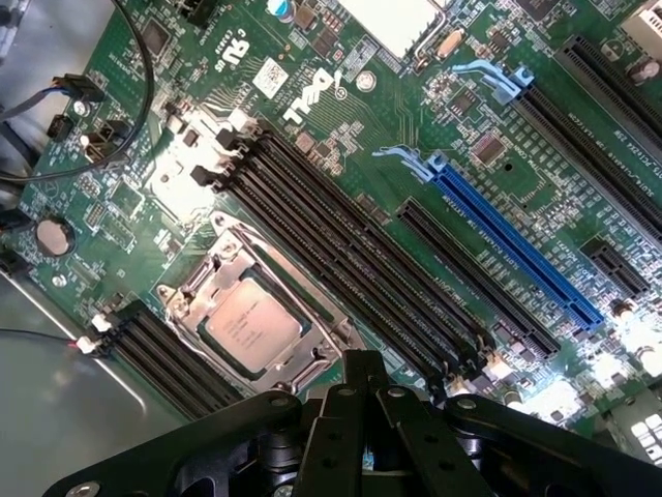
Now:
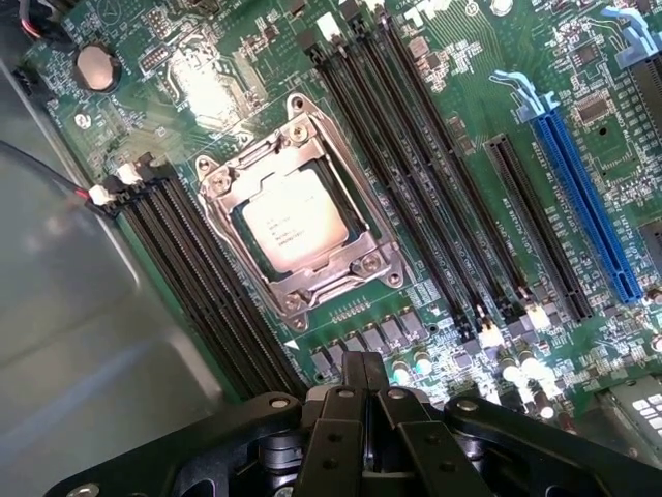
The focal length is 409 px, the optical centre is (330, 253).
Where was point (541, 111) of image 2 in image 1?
[430, 175]
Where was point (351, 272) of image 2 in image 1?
[317, 357]
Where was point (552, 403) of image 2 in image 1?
hidden
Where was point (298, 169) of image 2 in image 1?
[238, 279]
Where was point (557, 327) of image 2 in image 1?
[533, 363]
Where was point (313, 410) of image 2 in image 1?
on the gripper
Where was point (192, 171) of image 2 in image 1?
[157, 300]
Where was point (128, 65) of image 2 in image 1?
[78, 226]
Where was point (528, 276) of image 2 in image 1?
[486, 322]
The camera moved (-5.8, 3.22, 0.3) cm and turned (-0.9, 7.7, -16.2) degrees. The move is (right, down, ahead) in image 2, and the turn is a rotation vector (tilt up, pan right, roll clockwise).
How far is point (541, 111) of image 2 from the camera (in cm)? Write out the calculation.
Match in image 1: (430, 175)
Lens distortion: small
Corrected for the turn = (430, 175) rotated by (0.9, -7.7, 16.2) degrees = (392, 193)
Parallax in x = 392 − 541 = -149 px
Pixels from centre = 392 − 330 = 62 px
Depth = (focal length × move right − pixels from centre × move ahead) / parallax = (409 × (-5.8) − 62 × 0.3) / (-149) = (-2372.2 − 18.6) / (-149) = -2390.8 / (-149) = 16.0 cm
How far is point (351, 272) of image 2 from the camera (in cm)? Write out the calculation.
Match in image 1: (317, 357)
Lens distortion: small
Corrected for the turn = (317, 357) rotated by (0.9, -7.7, 16.2) degrees = (234, 336)
Parallax in x = 234 − 351 = -117 px
Pixels from centre = 234 − 330 = -96 px
Depth = (focal length × move right − pixels from centre × move ahead) / parallax = (409 × (-5.8) − (-96) × 0.3) / (-117) = (-2372.2 − (-28.8)) / (-117) = -2343.4 / (-117) = 20.0 cm
